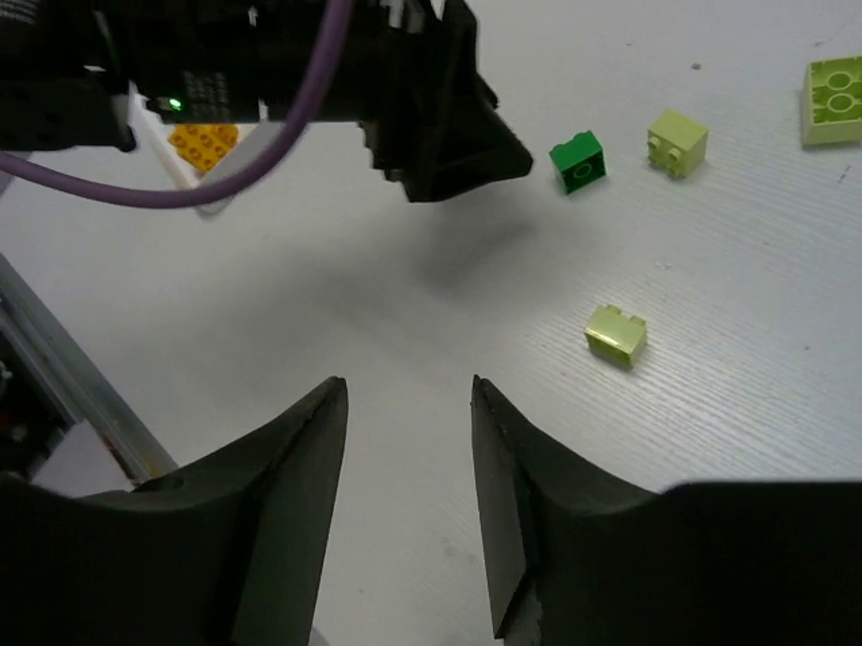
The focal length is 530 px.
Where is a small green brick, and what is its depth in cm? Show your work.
Location: (579, 160)
Opposite edges: (558, 171), (603, 149)
Apparent size = √((603 - 558)² + (171 - 149)²) = 50 px
Physical size ≈ 3.2 cm
Distance = focal length · physical size / apparent size = 530 · 3.2 / 50 = 33.9 cm
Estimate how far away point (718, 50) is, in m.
0.376
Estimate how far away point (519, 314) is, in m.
0.372
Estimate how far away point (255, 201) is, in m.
0.509
